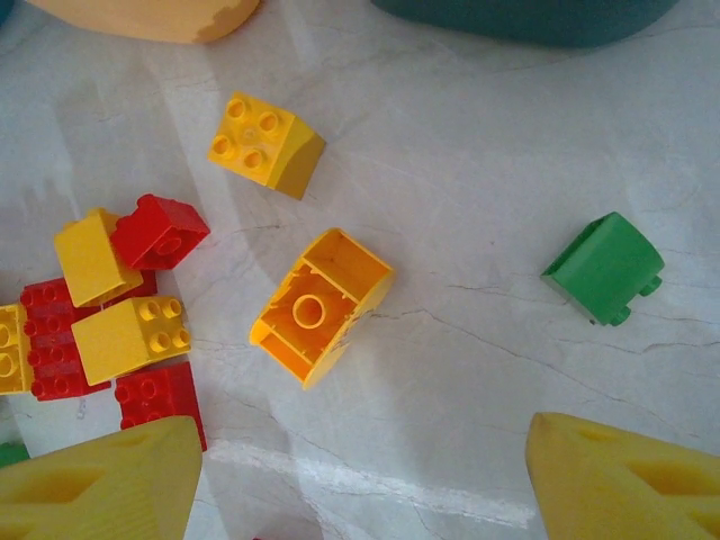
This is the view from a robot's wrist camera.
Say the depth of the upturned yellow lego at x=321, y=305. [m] 0.170 meters
